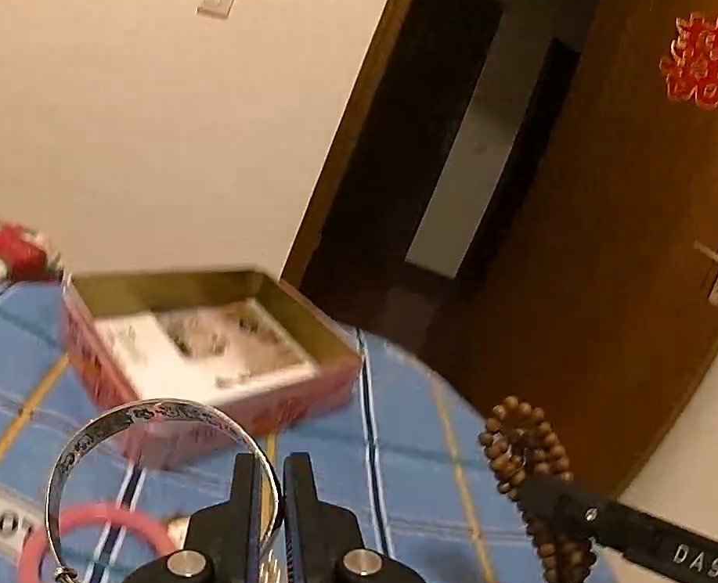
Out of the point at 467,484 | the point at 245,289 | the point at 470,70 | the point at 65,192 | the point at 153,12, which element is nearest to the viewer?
the point at 467,484

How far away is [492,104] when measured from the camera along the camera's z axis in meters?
3.034

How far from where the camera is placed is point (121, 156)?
1212 mm

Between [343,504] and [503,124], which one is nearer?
[343,504]

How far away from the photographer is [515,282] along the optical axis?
5.663 feet

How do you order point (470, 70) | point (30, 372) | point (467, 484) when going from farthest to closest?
1. point (470, 70)
2. point (467, 484)
3. point (30, 372)

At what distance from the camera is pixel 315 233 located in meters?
1.456

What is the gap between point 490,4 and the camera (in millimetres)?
2737

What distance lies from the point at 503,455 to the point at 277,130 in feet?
4.088

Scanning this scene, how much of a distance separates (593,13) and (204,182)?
327.6cm

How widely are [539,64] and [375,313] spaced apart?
6.993 feet

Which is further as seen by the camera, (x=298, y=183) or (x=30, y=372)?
(x=298, y=183)

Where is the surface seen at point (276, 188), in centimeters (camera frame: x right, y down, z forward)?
(-23.3, -30.3, 136.6)

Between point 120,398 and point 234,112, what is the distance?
1166 millimetres

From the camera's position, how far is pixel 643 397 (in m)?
1.057

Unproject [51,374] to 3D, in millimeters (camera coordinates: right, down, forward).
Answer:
(-203, 52, 269)

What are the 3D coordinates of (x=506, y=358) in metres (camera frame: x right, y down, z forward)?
(0.529, 0.222, 1.643)

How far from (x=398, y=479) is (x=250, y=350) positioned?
16.7 centimetres

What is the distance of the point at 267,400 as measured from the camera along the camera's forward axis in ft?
0.977

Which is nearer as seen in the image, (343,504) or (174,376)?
(343,504)

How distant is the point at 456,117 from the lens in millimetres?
3013

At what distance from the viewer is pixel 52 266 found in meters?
0.520

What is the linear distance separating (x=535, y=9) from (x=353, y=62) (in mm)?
2406
